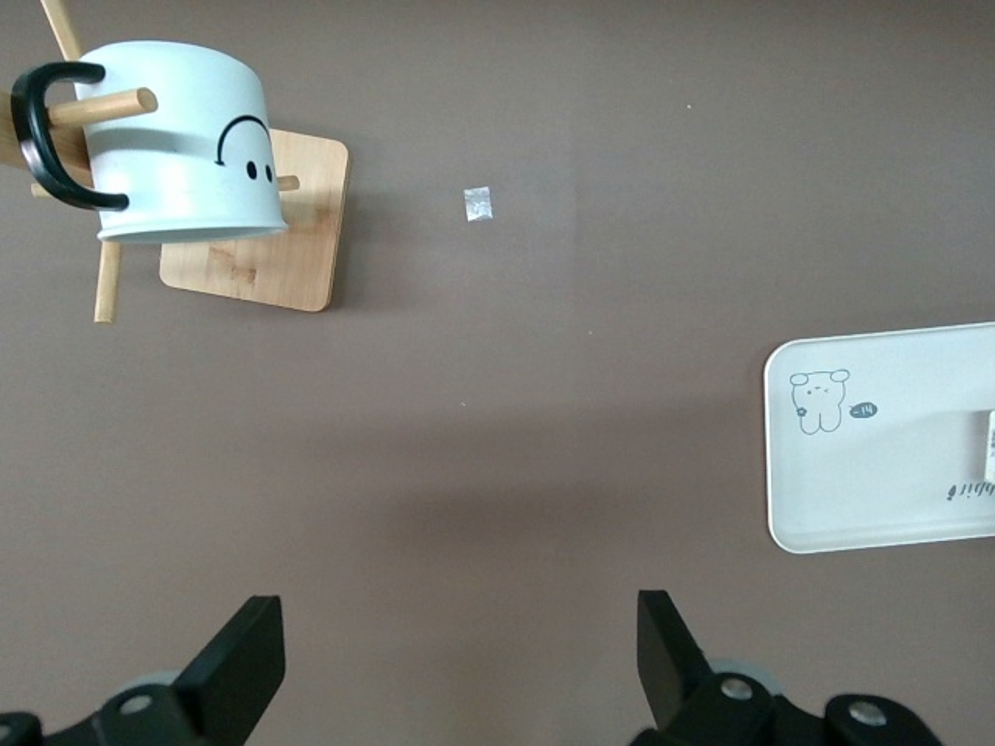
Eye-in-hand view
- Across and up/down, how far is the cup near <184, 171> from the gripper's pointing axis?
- left by 143 millimetres, up by 151 millimetres
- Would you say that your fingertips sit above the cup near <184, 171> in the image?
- no
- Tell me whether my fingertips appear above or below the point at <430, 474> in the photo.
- below
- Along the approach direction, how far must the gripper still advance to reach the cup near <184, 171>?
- 137 millimetres
